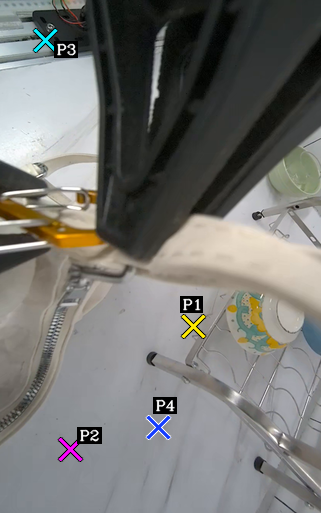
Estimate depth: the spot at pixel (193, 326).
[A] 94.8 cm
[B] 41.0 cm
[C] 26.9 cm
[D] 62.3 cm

[B] 41.0 cm

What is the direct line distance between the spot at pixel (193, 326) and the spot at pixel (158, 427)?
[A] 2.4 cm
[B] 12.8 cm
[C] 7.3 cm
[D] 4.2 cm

[B] 12.8 cm

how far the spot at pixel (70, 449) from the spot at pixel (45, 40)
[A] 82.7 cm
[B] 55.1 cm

[B] 55.1 cm

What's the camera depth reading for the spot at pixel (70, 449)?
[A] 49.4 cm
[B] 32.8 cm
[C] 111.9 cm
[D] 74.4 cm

[B] 32.8 cm

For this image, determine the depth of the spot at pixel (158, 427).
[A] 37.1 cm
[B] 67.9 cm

[A] 37.1 cm

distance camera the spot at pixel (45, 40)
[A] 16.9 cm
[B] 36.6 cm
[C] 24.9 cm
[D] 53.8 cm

[B] 36.6 cm

